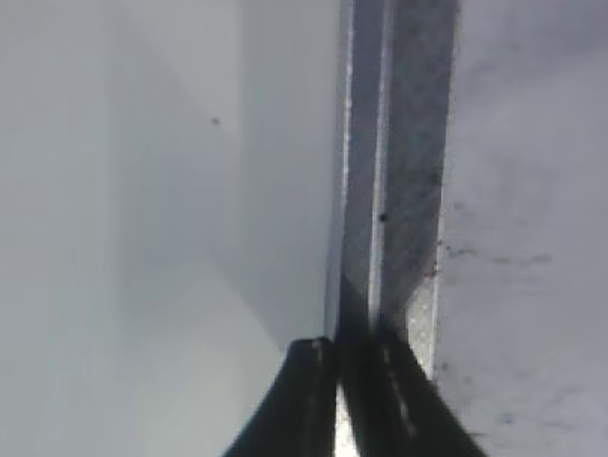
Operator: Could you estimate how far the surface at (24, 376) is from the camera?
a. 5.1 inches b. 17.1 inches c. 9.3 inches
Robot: a
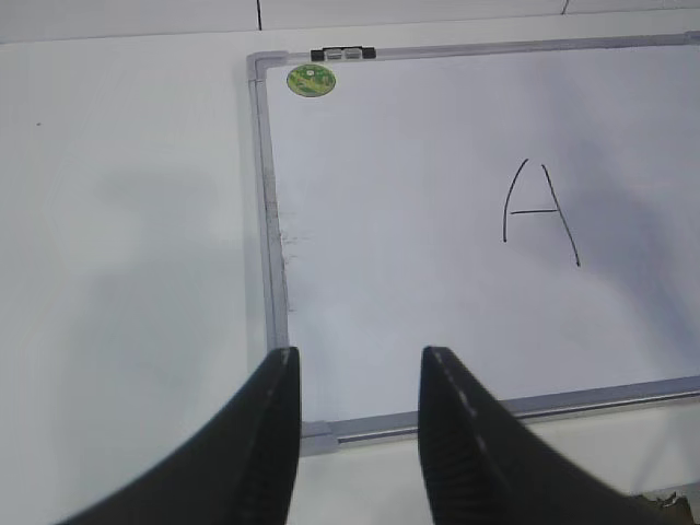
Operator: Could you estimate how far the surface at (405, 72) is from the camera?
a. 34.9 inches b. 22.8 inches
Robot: b
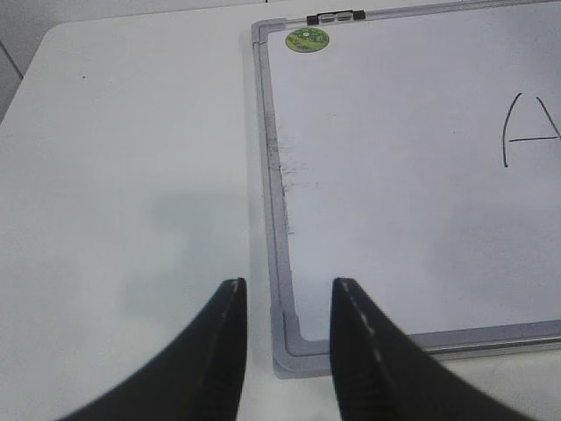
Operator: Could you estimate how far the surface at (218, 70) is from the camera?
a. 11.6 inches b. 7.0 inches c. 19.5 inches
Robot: c
